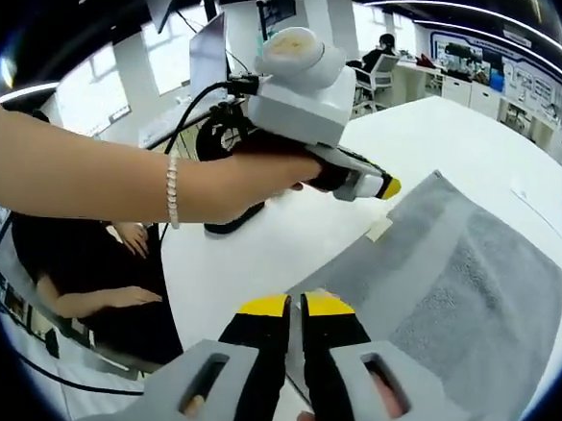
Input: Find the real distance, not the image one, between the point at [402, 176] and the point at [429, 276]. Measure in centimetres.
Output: 18.7 cm
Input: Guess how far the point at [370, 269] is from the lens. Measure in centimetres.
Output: 19.7 cm
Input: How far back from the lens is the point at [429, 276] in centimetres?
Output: 16.9 cm
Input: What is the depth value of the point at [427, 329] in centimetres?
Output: 13.1 cm
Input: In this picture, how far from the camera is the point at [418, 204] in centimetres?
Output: 24.4 cm
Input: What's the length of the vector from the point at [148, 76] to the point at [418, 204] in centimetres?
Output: 466.0 cm
